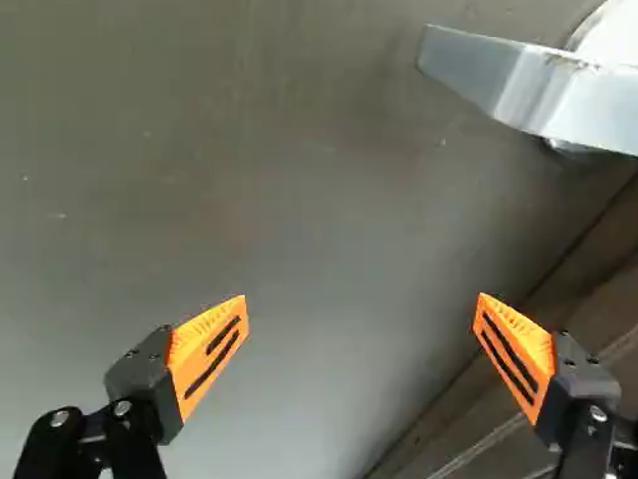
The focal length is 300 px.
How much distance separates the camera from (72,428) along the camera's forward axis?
4.33 inches

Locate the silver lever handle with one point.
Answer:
(586, 92)

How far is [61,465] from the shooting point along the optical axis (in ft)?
0.326

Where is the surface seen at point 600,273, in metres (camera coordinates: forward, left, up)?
(0.188, -0.195, -0.024)

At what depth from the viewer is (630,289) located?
0.173m

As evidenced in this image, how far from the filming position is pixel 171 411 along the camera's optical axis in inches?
4.97

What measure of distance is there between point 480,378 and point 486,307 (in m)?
0.184

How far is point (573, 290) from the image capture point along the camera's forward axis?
0.670 feet

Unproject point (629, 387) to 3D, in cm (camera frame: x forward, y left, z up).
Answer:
(17.4, -20.2, -9.7)

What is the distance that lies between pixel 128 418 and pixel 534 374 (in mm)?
151

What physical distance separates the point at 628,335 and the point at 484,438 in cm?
18.8

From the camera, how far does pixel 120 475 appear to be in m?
0.093

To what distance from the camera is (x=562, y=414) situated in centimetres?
10.1

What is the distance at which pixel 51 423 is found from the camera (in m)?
0.109
